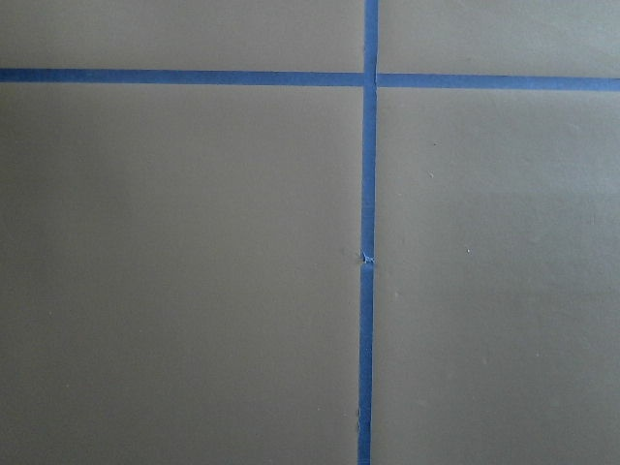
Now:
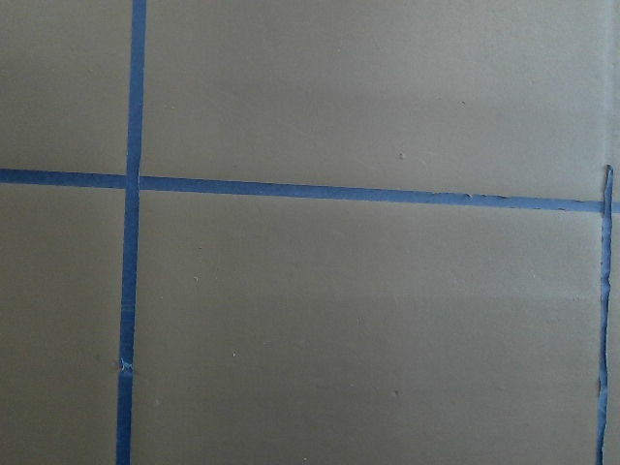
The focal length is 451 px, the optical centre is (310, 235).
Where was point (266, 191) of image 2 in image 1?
[500, 84]
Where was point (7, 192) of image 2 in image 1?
[257, 94]
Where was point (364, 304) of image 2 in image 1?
[600, 201]
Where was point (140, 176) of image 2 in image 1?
[378, 74]
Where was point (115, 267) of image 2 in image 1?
[356, 165]
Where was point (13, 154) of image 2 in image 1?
[260, 57]
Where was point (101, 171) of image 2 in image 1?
[340, 70]
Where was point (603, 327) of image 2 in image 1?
out of view
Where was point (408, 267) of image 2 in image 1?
out of view
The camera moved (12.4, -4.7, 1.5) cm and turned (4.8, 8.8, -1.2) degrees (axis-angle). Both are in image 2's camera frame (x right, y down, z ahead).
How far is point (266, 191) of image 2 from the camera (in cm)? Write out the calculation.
In image 1: (500, 84)
Lens distortion: small
Corrected for the turn = (500, 84) rotated by (-4.8, -8.8, 1.2) degrees = (422, 134)
Disparity in x = 422 - 266 = 156 px
Pixels from centre = 422 - 310 = 112 px
Depth = (focal length * move right - pixels from centre * move ahead) / disparity = (451 * 12.4 - 112 * 1.5) / 156 = (5592.4 - 168) / 156 = 5424.4 / 156 = 34.8 cm
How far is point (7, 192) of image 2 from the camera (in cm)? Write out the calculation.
In image 1: (257, 94)
Lens distortion: small
Corrected for the turn = (257, 94) rotated by (-4.8, -8.8, 1.2) degrees = (190, 129)
Disparity in x = 190 - 7 = 183 px
Pixels from centre = 190 - 310 = -120 px
Depth = (focal length * move right - pixels from centre * move ahead) / disparity = (451 * 12.4 - (-120) * 1.5) / 183 = (5592.4 - (-180)) / 183 = 5772.4 / 183 = 31.5 cm
